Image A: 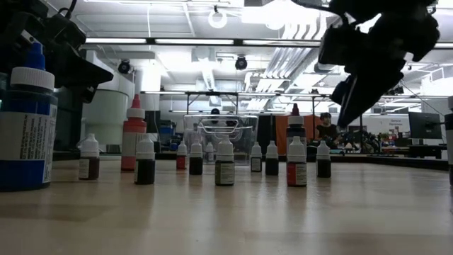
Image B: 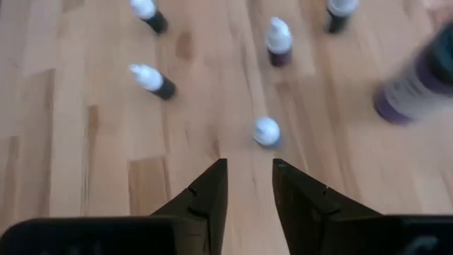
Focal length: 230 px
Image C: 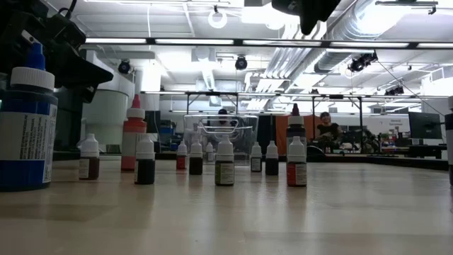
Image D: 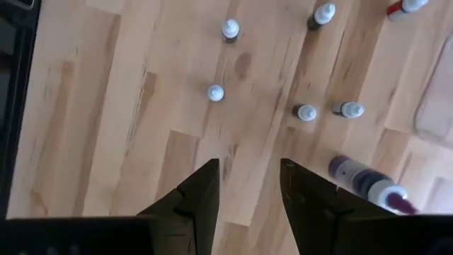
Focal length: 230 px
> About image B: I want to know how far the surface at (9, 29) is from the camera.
Approx. 28.2 cm
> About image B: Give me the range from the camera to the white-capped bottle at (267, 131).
Approx. 14.3 cm
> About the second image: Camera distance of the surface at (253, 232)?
Approx. 16.9 cm
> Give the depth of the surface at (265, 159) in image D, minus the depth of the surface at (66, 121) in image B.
6.2 cm
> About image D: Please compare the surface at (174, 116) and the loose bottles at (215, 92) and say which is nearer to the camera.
The loose bottles at (215, 92)
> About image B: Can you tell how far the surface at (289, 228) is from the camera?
Approx. 8.2 cm
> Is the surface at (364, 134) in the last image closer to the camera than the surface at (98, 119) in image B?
No
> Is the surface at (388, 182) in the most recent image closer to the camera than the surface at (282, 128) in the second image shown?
No
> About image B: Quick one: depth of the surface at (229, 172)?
Approx. 18.2 cm
